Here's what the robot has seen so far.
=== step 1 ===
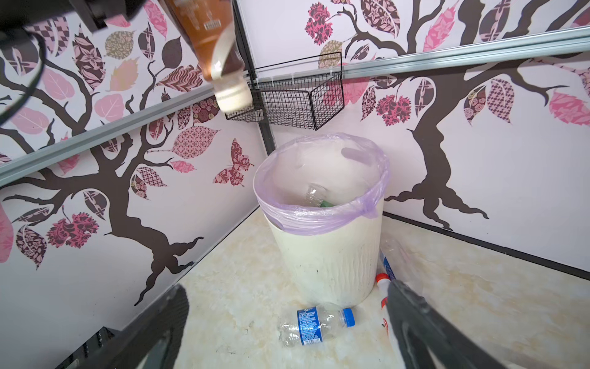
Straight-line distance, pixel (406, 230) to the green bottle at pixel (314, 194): 288 millimeters.
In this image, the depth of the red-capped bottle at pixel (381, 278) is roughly 474 millimeters.
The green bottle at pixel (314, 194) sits 573 millimeters from the camera.
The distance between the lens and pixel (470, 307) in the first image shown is 416 millimeters.
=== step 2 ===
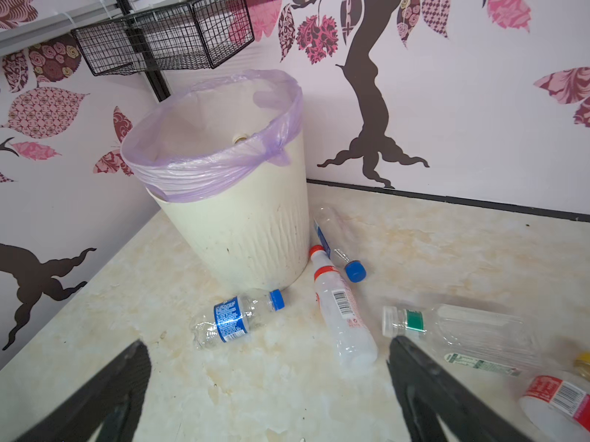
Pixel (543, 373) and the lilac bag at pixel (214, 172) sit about 419 millimeters from each other.
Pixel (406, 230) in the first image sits 593 millimeters from the camera.
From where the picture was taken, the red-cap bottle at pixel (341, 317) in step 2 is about 365 millimeters away.
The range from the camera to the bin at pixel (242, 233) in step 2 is 332 millimeters.
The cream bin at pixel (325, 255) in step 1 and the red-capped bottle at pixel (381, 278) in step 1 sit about 212 millimeters from each other.
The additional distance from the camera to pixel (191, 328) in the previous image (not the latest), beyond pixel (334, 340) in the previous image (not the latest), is 86 millimeters.
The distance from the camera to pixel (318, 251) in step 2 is 481 millimeters.
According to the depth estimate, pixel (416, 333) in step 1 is 76 millimeters from the camera.
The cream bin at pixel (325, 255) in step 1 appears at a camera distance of 357 millimeters.
